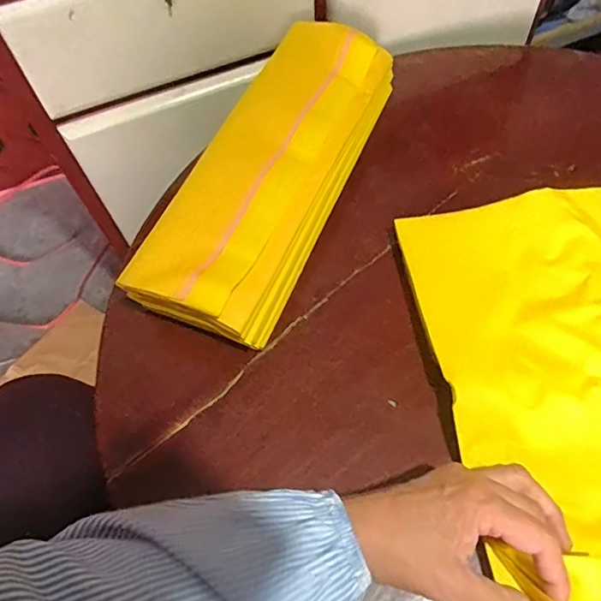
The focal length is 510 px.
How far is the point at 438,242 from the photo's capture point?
452 mm

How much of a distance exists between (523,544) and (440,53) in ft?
1.803

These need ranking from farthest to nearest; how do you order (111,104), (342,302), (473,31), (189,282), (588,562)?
(473,31), (111,104), (342,302), (189,282), (588,562)

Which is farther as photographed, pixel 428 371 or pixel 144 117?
pixel 144 117

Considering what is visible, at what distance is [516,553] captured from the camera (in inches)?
13.12

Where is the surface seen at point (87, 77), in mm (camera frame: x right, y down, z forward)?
(-237, -248, 568)

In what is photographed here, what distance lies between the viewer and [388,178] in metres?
0.530

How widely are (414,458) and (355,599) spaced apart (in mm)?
119

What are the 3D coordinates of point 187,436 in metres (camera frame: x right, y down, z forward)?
(-0.090, 0.108, 0.407)

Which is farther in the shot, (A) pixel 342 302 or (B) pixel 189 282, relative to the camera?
(A) pixel 342 302

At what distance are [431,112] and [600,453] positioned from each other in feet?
1.291

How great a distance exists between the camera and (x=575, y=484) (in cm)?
35.6

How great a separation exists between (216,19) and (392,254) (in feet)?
1.138

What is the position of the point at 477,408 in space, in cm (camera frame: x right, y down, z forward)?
(13.2, 8.1, 38.0)

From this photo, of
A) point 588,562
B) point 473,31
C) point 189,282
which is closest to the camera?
point 588,562

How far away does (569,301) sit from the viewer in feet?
1.370

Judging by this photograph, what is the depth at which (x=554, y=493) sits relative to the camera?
0.356 meters

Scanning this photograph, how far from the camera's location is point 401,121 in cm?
57.6

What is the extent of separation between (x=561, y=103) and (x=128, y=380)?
1.777 feet

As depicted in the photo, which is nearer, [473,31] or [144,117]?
[144,117]

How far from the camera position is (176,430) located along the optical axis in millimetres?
409

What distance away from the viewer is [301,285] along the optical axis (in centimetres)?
47.4

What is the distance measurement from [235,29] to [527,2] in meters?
0.425
